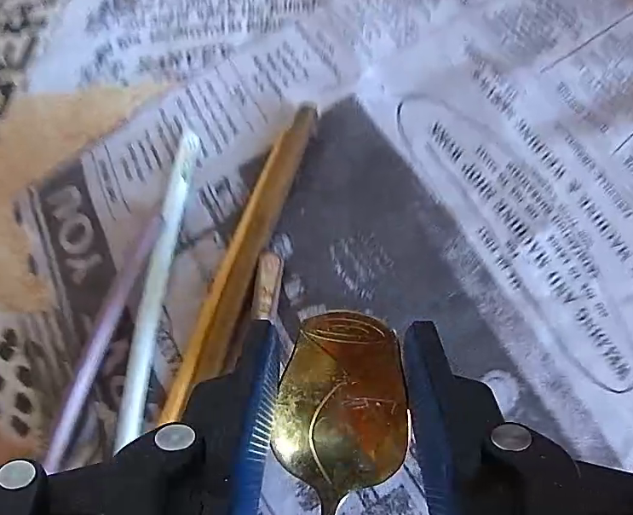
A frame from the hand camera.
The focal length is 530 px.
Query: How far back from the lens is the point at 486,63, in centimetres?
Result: 19.8
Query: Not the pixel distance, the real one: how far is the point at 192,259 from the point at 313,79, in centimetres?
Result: 8.8
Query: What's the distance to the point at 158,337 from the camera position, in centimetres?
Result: 17.5
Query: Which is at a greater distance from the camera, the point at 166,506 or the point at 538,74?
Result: point at 538,74
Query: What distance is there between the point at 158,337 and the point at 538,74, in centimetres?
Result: 17.9
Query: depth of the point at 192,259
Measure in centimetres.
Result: 18.4
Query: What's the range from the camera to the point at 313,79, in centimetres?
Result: 20.7
